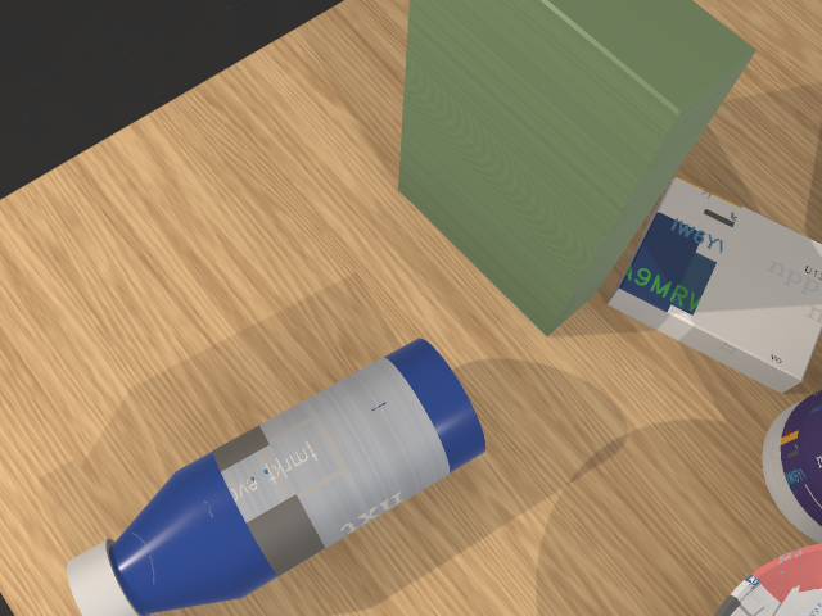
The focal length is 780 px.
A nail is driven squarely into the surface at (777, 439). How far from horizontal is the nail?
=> Roughly 1°.
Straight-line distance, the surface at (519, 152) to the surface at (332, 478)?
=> Roughly 11.9 cm.
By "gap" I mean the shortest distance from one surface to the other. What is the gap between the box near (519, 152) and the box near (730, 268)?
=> Roughly 0.6 cm.
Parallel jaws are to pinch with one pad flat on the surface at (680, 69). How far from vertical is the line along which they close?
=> Roughly 0°.
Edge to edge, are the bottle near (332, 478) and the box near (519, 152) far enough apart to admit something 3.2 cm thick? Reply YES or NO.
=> YES.
